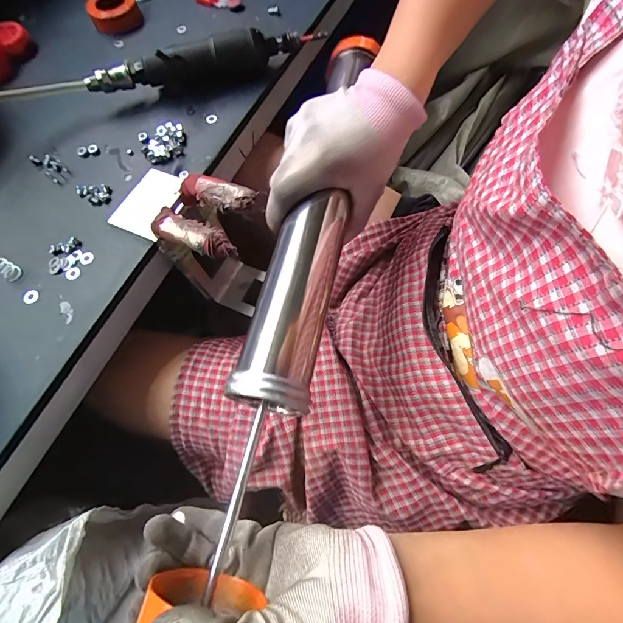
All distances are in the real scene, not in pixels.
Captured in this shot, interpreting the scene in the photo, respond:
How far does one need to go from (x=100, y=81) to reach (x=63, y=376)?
32.1 cm

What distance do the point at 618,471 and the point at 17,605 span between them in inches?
15.28

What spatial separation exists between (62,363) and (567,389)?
1.159 feet

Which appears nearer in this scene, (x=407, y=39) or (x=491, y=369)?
(x=491, y=369)

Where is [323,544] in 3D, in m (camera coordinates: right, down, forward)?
(0.007, 0.135, 0.196)

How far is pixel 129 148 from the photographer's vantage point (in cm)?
37.5

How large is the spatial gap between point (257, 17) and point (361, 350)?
45.6 centimetres

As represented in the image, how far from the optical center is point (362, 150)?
258mm

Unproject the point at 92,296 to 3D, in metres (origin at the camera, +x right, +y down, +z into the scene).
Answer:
(-0.197, -0.013, 0.308)

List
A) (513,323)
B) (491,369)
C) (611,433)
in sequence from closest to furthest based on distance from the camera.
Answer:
(611,433) → (513,323) → (491,369)

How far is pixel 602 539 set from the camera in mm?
231

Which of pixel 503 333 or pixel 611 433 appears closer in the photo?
pixel 611 433

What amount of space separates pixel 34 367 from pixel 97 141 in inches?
10.10

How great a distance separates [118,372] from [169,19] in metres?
0.464

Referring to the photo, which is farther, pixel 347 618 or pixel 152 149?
pixel 152 149

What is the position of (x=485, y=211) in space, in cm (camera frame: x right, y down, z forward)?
(10.3, -5.9, 20.3)

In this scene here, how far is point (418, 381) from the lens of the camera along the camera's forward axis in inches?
11.69

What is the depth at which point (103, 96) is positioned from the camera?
39.2cm

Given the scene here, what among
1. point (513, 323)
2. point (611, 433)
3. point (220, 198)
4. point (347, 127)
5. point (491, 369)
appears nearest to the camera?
point (611, 433)

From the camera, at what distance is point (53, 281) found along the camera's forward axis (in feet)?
1.035

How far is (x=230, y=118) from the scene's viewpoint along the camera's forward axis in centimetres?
38.0

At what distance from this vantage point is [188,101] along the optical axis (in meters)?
0.390

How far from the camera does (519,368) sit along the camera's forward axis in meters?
0.196
